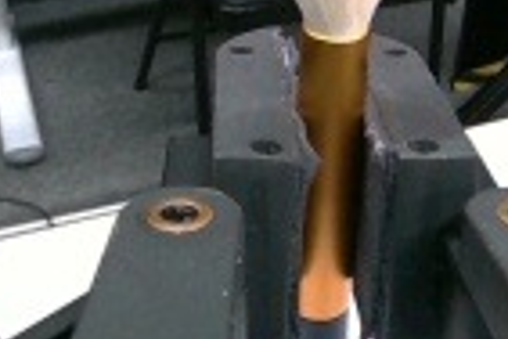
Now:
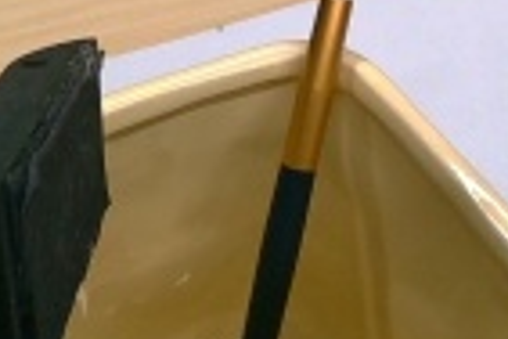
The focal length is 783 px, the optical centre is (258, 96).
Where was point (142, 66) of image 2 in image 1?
hidden
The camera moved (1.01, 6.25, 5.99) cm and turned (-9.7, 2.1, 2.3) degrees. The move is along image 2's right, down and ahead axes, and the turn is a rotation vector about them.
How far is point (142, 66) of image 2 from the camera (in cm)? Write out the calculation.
Match in image 1: hidden, so can't triangulate
Depth by eye ≈ 31.3 cm
